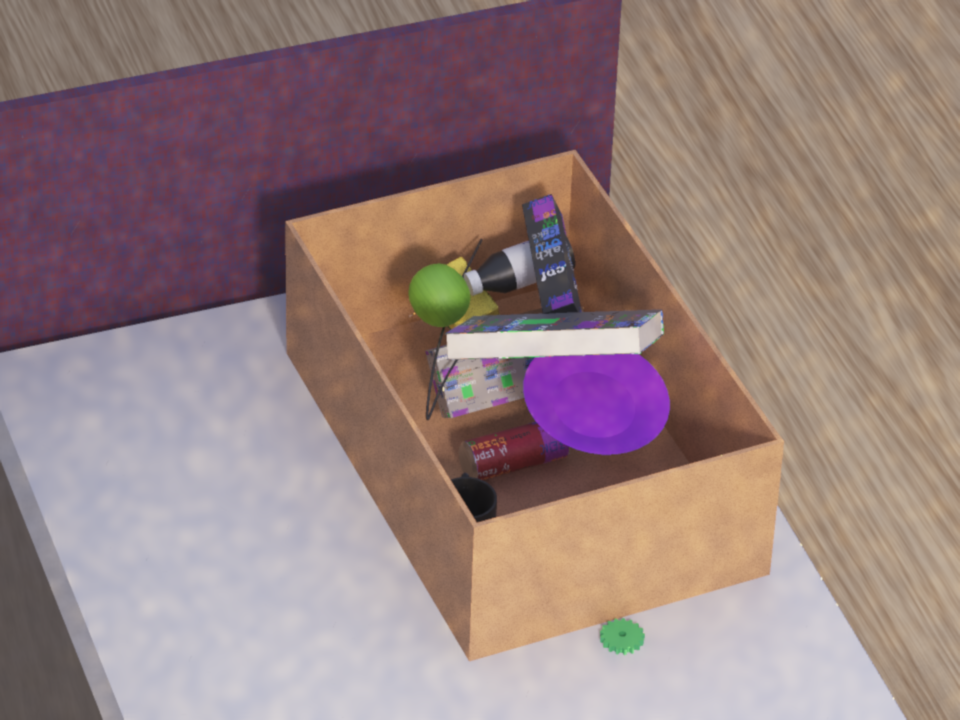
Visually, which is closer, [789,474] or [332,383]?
[332,383]

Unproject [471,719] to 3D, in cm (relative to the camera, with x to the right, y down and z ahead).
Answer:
(-1.0, 42.1, 462.8)

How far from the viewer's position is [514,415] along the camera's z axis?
197.88 inches

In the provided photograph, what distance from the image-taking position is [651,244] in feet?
20.57

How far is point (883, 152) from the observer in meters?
6.46

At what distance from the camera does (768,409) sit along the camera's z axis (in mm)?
5981

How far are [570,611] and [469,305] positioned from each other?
497 mm

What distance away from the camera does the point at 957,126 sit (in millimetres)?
6522

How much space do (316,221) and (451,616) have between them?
22.52 inches

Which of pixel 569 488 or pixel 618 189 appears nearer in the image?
pixel 569 488

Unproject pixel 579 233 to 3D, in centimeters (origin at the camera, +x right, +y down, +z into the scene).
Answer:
(12.9, -16.4, 513.3)

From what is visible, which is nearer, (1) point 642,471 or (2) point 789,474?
(1) point 642,471

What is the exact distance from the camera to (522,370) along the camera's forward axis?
4979 millimetres

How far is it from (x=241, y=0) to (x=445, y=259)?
5.674 ft

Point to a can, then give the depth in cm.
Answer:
(509, 451), 490.8 cm

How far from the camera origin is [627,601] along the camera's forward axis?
4.75 m

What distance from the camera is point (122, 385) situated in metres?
5.05

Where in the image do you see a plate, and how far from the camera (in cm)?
(597,401), 484.8 cm

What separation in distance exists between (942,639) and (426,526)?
3.831 ft
